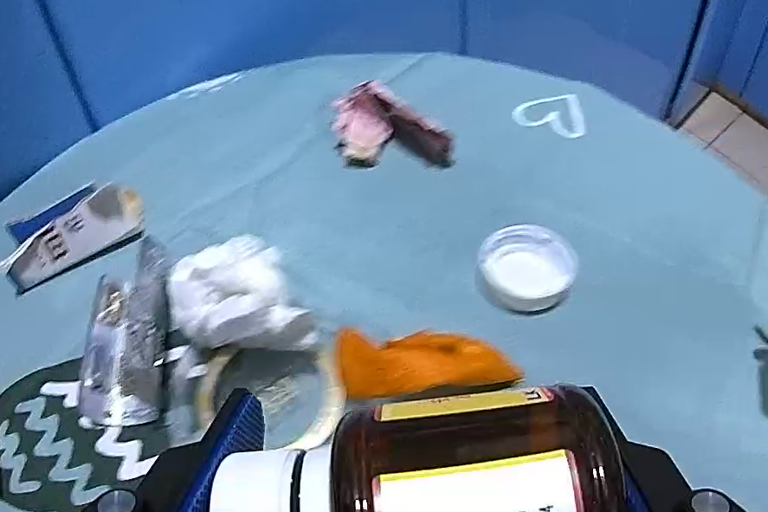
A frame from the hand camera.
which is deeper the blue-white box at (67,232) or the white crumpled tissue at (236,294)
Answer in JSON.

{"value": "blue-white box"}

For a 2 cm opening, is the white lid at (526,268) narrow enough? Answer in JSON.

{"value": false}

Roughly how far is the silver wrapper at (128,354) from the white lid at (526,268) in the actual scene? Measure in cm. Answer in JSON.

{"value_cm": 16.7}

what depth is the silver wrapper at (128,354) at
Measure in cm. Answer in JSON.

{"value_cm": 18.3}

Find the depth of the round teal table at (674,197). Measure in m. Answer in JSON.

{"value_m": 0.266}

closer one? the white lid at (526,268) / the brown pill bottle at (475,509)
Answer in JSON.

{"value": "brown pill bottle"}

